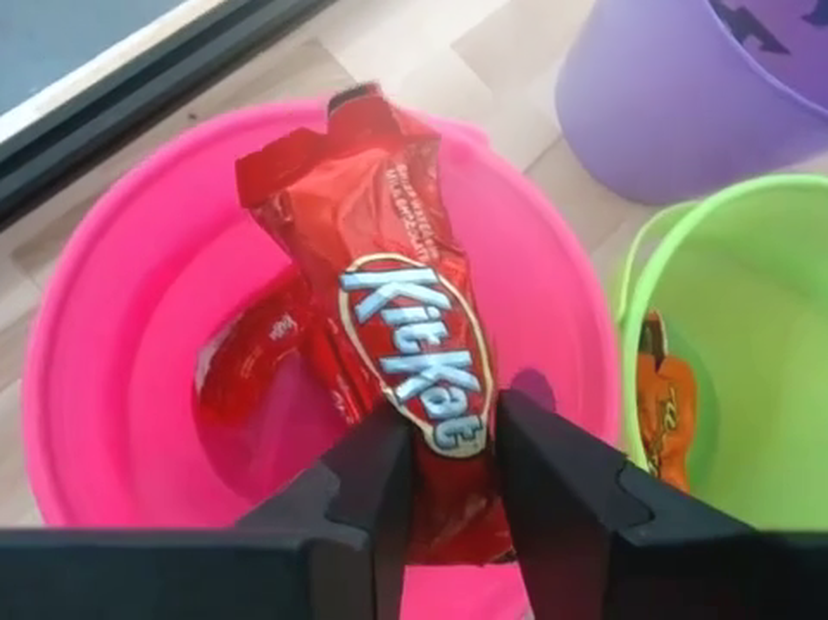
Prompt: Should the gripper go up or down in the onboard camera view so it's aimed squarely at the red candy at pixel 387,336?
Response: up

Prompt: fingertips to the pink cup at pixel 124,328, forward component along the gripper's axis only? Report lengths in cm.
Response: 5.2

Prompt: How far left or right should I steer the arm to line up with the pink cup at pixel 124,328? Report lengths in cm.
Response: left: 9.1

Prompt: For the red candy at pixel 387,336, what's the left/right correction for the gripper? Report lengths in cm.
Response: left: 1.3

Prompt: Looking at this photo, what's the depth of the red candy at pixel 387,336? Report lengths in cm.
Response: 9.2

